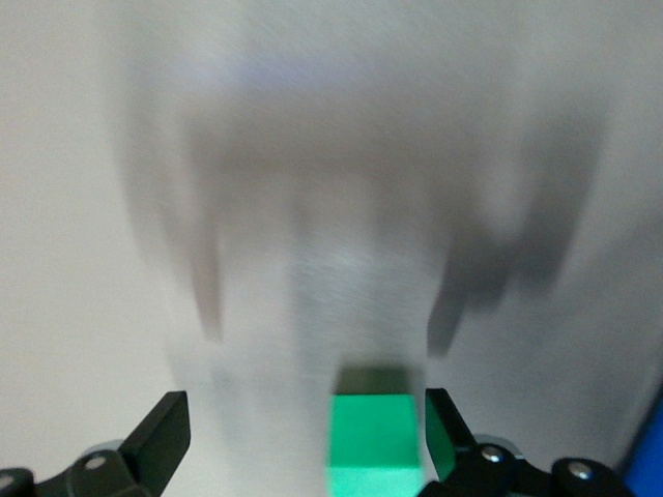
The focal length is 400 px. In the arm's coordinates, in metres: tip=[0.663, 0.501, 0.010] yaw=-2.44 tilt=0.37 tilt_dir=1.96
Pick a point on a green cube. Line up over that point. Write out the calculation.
Green cube: pixel (373, 440)
Where the gripper would land: (312, 372)
Error right in the image ≈ 0.027 m
Error up in the image ≈ -0.006 m
Image right, in the arm's axes = (cos(yaw), sin(yaw)) = (cos(-2.44), sin(-2.44)) = (-0.764, -0.645)
Image up, in the arm's axes = (-sin(yaw), cos(yaw)) = (0.645, -0.764)
Move = error right × image right + error up × image up = 0.027 × (-0.764, -0.645) + (-0.006) × (0.645, -0.764) = (-0.024, -0.013) m
Target = tip + move = (0.663, 0.501) + (-0.024, -0.013) = (0.639, 0.488) m
Distance to move = √((-0.024)² + (-0.013)²) = 0.027 m
Lined up before moving (within 0.02 m)? 0.027 ≥ 0.02, so no
